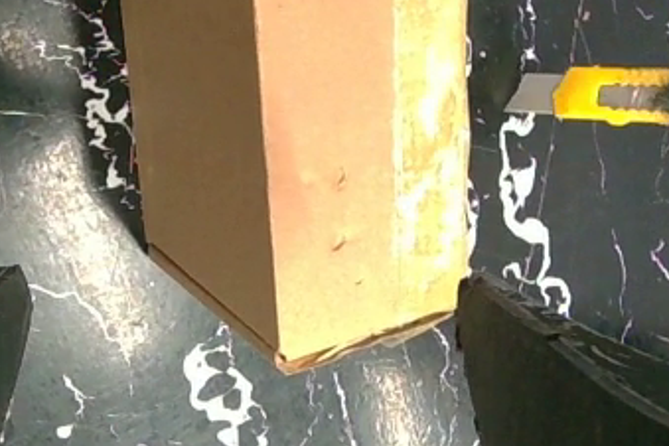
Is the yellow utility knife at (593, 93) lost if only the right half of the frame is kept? no
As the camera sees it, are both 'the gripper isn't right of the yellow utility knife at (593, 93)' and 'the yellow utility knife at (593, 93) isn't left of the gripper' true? yes
